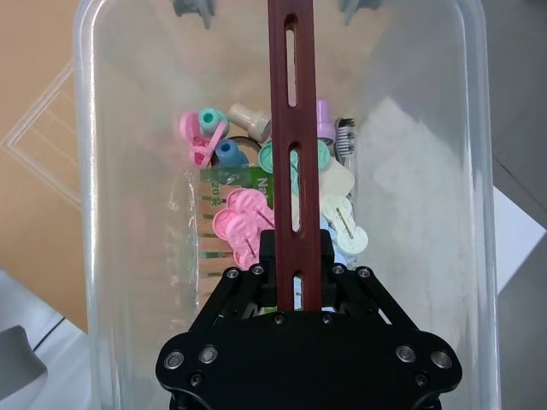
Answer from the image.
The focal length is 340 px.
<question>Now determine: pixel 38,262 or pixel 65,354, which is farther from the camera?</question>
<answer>pixel 65,354</answer>
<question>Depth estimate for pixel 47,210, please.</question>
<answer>0.470 m</answer>
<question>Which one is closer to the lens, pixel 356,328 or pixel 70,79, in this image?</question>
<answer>pixel 356,328</answer>
